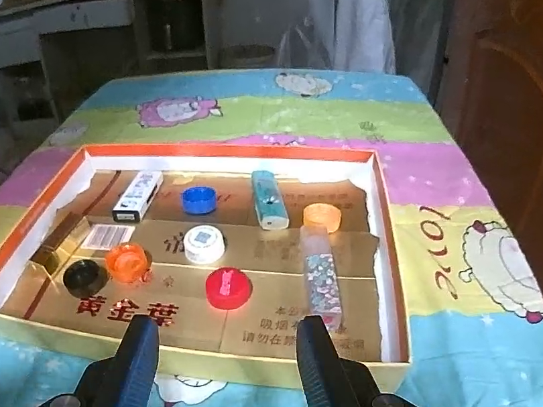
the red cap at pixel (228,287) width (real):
3.3 centimeters
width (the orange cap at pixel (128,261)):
3.4 centimeters
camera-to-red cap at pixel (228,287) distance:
27.5 centimeters
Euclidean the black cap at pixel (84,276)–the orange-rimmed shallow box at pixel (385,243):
22.6 centimeters
